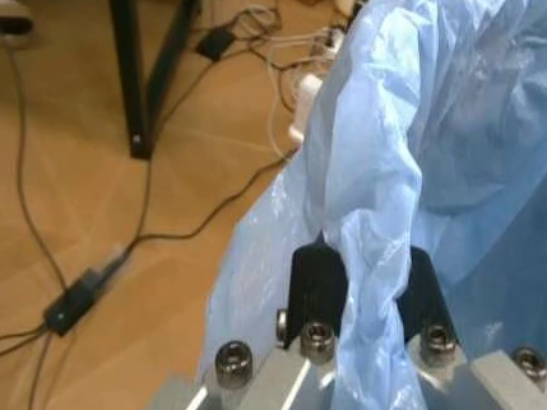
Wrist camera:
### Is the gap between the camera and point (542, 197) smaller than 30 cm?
yep

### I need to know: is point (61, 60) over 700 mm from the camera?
yep

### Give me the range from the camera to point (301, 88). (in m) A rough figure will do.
Approximately 1.32 m.

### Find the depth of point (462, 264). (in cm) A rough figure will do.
18 cm.

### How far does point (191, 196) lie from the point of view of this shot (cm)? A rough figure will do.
Around 122 cm.

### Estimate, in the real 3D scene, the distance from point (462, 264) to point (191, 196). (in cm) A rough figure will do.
About 109 cm.

